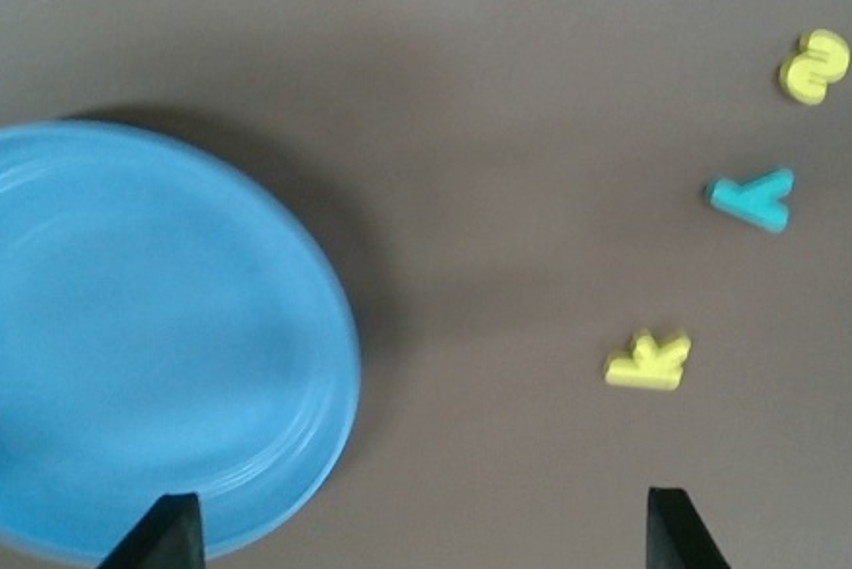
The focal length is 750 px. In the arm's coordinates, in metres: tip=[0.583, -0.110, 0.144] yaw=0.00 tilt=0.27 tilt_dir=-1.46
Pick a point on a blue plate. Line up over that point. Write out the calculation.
Blue plate: at (96, 327)
Where the gripper would land: (437, 238)
Error right in the image ≈ -0.144 m
Error up in the image ≈ -0.033 m
Image right, in the arm's axes = (cos(yaw), sin(yaw)) = (cos(0.00), sin(0.00)) = (1.000, 0.000)
Image up, in the arm's axes = (-sin(yaw), cos(yaw)) = (0.000, 1.000)
Move = error right × image right + error up × image up = -0.144 × (1.000, 0.000) + (-0.033) × (0.000, 1.000) = (-0.144, -0.033) m
Goal = tip + move = (0.583, -0.110) + (-0.144, -0.033) = (0.439, -0.143) m
Distance to move = √((-0.144)² + (-0.033)²) = 0.148 m
Lined up already (within 0.02 m)? 0.148 ≥ 0.02, so no
